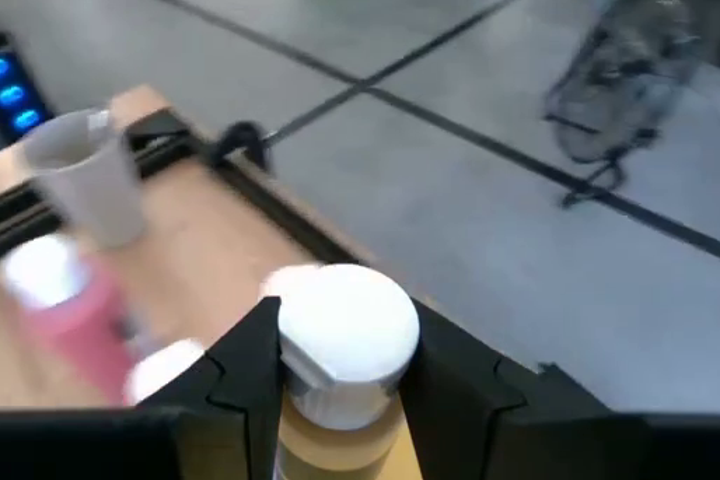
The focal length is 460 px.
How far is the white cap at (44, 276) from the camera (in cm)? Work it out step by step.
Real size ≈ 3.2 cm
Endpoints: (28, 243), (58, 303)
Apparent size = sqrt((58 - 28)^2 + (303 - 243)^2) = 67 px
Depth = focal length * real size / apparent size = 460 * 3.2 / 67 = 22.0 cm
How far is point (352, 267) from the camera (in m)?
0.096
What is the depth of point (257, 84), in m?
2.223
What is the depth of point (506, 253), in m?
1.405
